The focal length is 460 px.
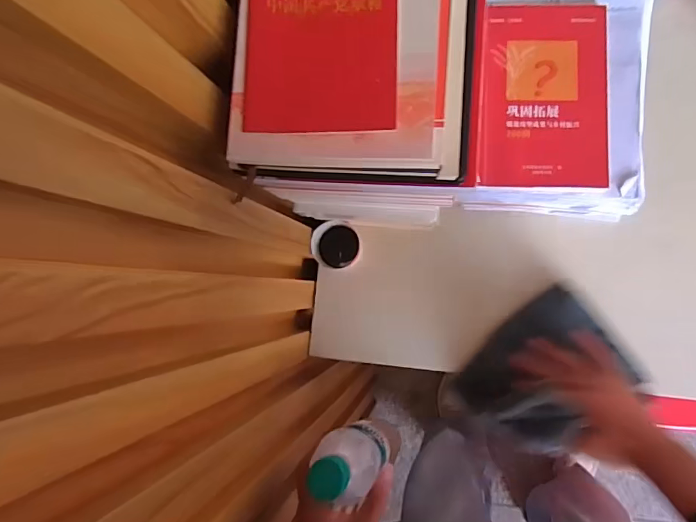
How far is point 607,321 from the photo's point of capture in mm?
911

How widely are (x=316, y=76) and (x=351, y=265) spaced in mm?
311

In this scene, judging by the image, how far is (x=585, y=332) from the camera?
508 millimetres

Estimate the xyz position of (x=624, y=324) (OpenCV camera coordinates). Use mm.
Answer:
(585, 135, 901)

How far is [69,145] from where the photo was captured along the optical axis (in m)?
0.228

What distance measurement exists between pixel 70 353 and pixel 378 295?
363mm

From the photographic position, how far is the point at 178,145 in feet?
1.046

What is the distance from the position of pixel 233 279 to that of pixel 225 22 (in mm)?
198

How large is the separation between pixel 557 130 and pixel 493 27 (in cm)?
13.8

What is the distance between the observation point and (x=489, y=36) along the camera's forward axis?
49.4 cm

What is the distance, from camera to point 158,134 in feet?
0.998

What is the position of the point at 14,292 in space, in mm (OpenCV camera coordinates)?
(-134, 13, 209)

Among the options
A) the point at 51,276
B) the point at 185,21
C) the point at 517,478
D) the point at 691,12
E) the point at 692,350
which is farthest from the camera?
the point at 517,478

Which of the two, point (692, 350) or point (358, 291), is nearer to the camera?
point (358, 291)

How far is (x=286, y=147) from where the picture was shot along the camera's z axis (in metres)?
0.316

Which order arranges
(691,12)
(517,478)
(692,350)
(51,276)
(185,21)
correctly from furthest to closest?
(517,478)
(692,350)
(691,12)
(185,21)
(51,276)

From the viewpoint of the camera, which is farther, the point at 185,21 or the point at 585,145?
the point at 585,145

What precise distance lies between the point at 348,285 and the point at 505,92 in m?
0.298

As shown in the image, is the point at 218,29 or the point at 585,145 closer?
the point at 218,29

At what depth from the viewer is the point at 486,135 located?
485 millimetres

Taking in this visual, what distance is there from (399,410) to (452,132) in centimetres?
112.8

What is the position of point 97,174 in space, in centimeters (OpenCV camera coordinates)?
(-12.1, -4.3, 24.4)

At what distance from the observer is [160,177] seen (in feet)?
0.932
